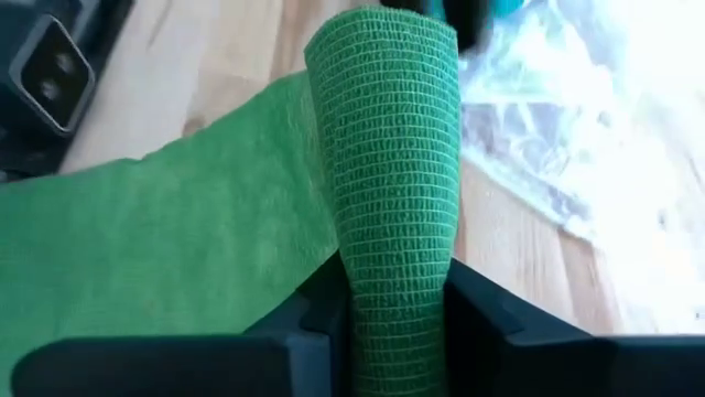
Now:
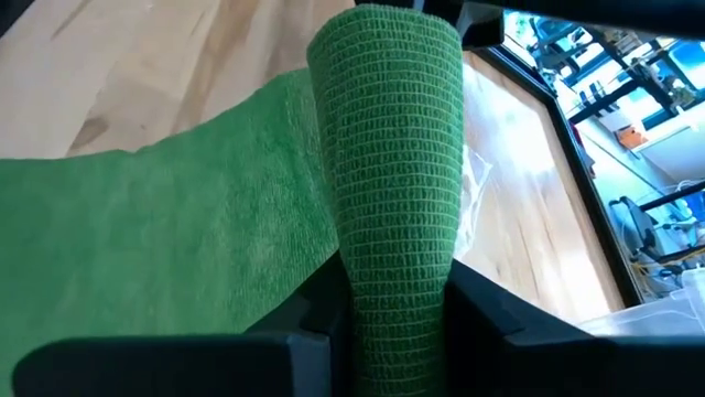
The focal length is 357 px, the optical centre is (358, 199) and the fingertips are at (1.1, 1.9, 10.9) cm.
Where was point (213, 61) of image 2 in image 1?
[291, 34]
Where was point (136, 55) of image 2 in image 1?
[219, 48]
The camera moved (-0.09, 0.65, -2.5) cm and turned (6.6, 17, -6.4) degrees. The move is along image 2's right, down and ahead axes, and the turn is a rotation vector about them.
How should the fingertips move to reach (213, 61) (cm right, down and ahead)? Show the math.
In image 1: (291, 34)
Lens distortion: small, but the parallax is too slight for a reliable depth
Estimated depth ≈ 28.3 cm
Right of the camera ≈ -11.6 cm
Down from the camera ≈ -11.1 cm
Offset = (right, down, depth) − fingertips = (-11.6, -11.1, 28.3) − (1.1, 1.9, 10.9) = (-12.7, -13.0, 17.4) cm
Would closing now pinch that exact spot? no
